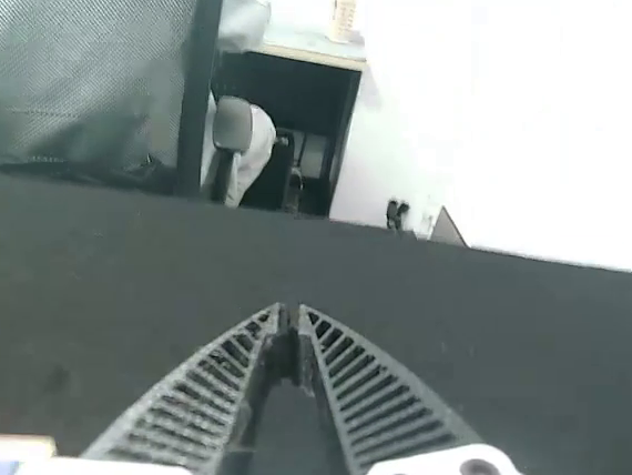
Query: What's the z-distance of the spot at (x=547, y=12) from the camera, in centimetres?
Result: 123.4
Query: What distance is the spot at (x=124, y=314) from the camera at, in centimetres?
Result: 31.1
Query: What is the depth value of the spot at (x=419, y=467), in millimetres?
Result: 75
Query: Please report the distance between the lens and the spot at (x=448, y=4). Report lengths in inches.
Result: 59.2
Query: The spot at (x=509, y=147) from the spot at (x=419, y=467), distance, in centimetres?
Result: 139.0
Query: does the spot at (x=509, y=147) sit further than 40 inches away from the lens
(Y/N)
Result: Y
